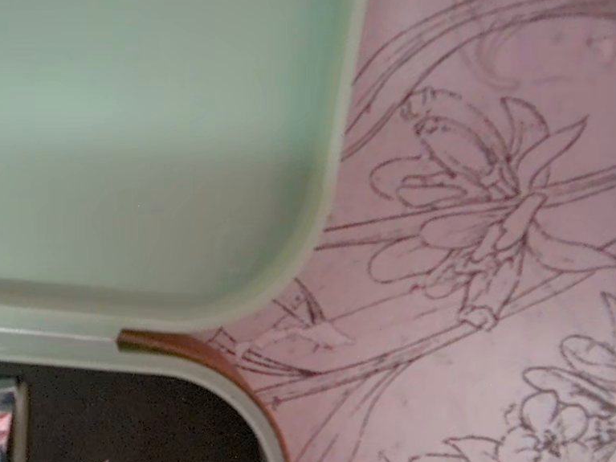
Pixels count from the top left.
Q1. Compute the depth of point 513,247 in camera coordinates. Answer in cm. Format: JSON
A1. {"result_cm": 12.9}

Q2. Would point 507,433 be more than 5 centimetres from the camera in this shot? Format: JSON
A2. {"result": true}

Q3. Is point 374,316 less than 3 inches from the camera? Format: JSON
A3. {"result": false}

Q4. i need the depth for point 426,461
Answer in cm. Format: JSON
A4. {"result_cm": 12.6}

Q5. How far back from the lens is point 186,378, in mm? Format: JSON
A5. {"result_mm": 96}

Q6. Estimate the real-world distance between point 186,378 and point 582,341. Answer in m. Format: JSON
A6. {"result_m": 0.084}

